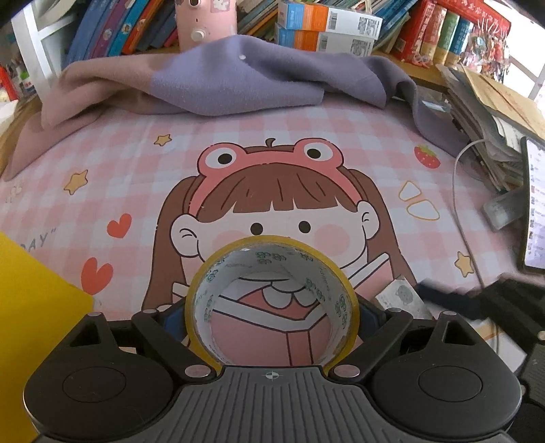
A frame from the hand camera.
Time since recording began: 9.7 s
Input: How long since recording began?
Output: 9.7 seconds
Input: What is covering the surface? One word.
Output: Tablecloth
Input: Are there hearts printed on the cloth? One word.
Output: Yes
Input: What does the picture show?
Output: A roll of tape lies between black gripper fingers on a pink cloth printed with a cartoon girl, with books and a bundled purple-grey cloth behind it.
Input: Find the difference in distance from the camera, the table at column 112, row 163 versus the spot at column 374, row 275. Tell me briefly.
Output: Around 4.5 centimeters, I think.
